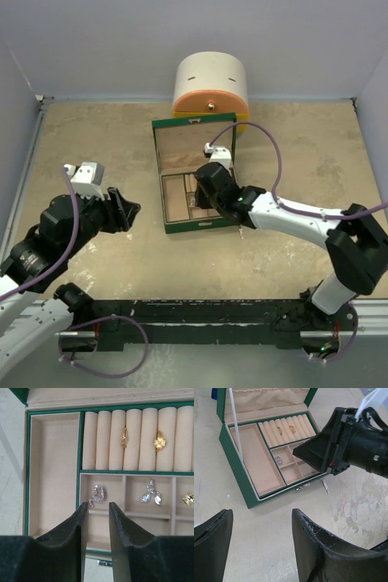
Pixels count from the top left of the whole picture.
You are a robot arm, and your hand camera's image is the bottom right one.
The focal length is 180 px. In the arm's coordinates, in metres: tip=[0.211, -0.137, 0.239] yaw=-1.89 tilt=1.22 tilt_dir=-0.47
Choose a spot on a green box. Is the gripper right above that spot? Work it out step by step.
Green box: pixel (236, 474)
Where the gripper would land: (222, 534)
Gap right in the image ≈ 0.015 m
Gap up in the image ≈ 0.119 m
Image right, in the arm's axes = (cos(yaw), sin(yaw)) = (cos(-1.89), sin(-1.89)) = (-0.314, -0.949)
Image up, in the arm's axes = (-sin(yaw), cos(yaw)) = (0.949, -0.314)
Move = gap right × image right + gap up × image up = 0.015 × (-0.314, -0.949) + 0.119 × (0.949, -0.314) = (0.108, -0.052) m
Goal = tip + move = (0.211, -0.137) + (0.108, -0.052) = (0.319, -0.189) m
Length of the move = √(0.108² + (-0.052)²) = 0.120 m
Lined up (within 0.02 m)? 0.120 ≥ 0.02, so no
